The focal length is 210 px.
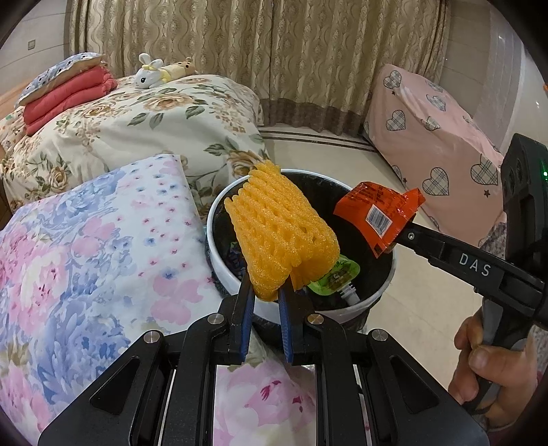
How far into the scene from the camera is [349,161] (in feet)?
4.704

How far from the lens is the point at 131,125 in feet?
1.777

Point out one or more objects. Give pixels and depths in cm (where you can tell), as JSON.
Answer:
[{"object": "floral quilt", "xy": [153, 113], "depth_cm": 54.0}, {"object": "orange foam fruit net", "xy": [280, 240]}, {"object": "pink-blue flowered bedspread", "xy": [85, 240], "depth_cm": 20.4}, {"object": "green pouch", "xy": [337, 280], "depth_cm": 23.4}, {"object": "white trash bin", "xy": [219, 206]}, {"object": "crumpled orange snack wrapper", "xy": [377, 213], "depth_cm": 14.3}]

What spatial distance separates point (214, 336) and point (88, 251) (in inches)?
9.34

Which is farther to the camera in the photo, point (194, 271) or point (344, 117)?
point (344, 117)

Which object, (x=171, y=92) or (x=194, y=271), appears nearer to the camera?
(x=194, y=271)

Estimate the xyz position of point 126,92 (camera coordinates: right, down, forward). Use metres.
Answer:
(-0.629, -0.608, 0.674)

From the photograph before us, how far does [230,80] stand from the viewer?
0.972m

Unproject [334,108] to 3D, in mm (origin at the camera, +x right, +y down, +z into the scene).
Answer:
(615, -1010, 1563)

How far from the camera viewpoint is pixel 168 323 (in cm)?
15.9

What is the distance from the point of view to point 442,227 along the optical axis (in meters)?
0.972

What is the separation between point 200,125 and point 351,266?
1.852 ft

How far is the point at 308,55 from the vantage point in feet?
4.044

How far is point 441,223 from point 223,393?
1446 mm

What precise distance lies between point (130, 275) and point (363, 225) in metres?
0.224

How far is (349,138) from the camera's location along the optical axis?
170.5cm

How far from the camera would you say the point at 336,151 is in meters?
1.516

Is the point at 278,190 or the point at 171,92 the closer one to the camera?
the point at 278,190
